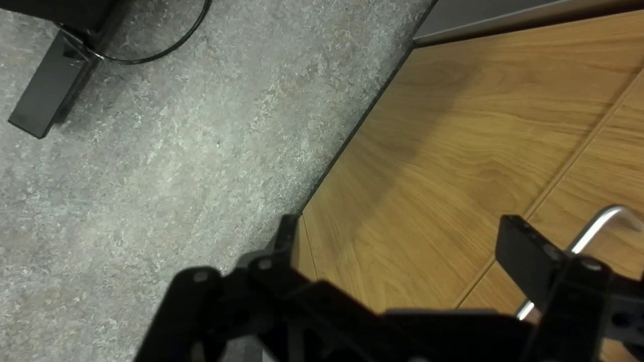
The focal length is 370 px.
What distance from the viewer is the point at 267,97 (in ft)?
3.00

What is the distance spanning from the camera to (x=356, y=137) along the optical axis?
0.83 metres

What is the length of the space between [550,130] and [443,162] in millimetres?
138

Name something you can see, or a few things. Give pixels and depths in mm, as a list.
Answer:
- handle (596, 229): 226 mm

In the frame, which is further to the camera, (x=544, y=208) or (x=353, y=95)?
(x=353, y=95)

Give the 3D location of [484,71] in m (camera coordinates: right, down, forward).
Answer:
(0.209, -0.143, 0.479)

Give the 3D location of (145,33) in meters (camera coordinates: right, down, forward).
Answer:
(-0.406, -0.338, 0.841)

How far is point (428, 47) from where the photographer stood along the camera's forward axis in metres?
0.72

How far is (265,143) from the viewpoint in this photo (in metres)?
0.94

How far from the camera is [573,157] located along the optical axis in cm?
28.2

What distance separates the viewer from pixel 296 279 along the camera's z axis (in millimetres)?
107

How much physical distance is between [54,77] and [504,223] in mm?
927

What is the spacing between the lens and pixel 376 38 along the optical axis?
35.66 inches

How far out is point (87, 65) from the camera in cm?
79.7

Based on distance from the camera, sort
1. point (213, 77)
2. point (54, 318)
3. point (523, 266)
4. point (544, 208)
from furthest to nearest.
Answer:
point (54, 318), point (213, 77), point (544, 208), point (523, 266)

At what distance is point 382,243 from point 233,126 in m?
0.58

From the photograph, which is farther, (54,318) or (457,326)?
(54,318)

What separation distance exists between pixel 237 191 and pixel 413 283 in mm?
678
